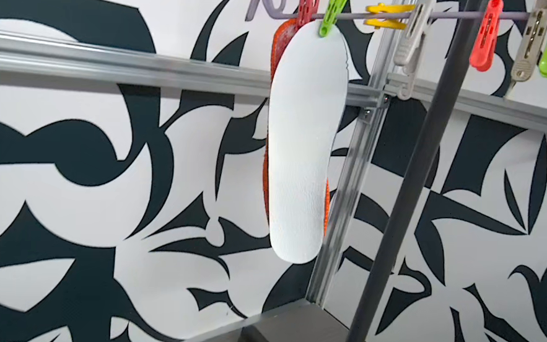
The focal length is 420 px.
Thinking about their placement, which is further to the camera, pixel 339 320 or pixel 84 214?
pixel 339 320

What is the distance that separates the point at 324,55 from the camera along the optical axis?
1.429 ft

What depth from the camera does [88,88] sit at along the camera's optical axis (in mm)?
461

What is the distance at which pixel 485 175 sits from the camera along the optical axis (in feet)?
2.327

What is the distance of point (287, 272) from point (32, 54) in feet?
1.995

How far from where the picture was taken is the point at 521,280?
2.201 feet

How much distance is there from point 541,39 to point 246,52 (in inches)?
14.25

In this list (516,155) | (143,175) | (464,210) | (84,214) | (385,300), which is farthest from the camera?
(385,300)

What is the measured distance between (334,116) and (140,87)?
234 mm

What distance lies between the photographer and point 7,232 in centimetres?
43.9

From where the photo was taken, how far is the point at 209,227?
659 mm

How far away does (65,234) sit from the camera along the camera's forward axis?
48.9cm

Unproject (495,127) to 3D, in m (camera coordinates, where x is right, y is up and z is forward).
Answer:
(0.342, 0.057, 0.702)

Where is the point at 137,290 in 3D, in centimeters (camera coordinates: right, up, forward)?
(-20.5, -16.9, 59.0)

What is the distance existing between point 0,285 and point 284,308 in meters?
0.557

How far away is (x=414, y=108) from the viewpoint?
0.791 metres

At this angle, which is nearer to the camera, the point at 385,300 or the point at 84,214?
the point at 84,214

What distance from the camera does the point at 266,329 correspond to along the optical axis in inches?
29.48

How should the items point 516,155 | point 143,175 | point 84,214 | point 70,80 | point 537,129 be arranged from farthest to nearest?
point 516,155 → point 537,129 → point 143,175 → point 84,214 → point 70,80

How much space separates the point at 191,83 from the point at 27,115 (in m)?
0.189

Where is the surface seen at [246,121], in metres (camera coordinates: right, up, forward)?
(-0.044, 0.068, 0.645)

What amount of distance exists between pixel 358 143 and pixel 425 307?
12.32 inches

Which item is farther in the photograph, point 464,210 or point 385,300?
point 385,300
